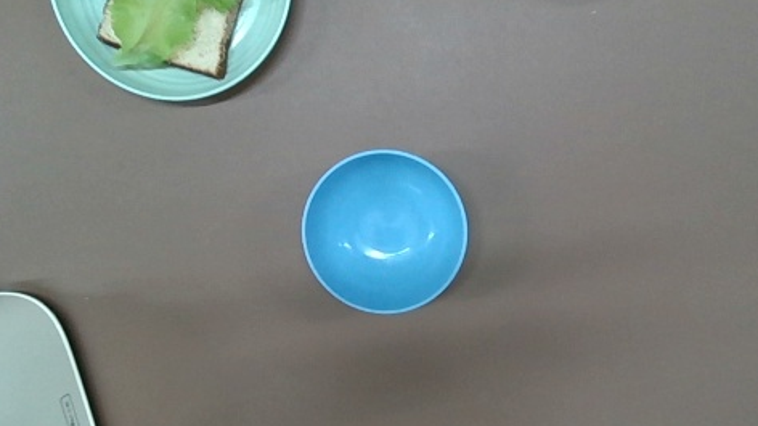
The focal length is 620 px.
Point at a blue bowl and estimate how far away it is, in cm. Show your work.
Position in the image: (384, 227)
Edges: (302, 231), (466, 231)
Span in the image = 466 - 302 = 164 px
Physical span ≈ 13.7 cm
Distance = focal length × physical span / span in the image = 620 × 13.7 / 164 = 51.8 cm
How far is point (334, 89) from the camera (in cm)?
54.7
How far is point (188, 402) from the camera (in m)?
0.59
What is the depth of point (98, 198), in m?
0.56
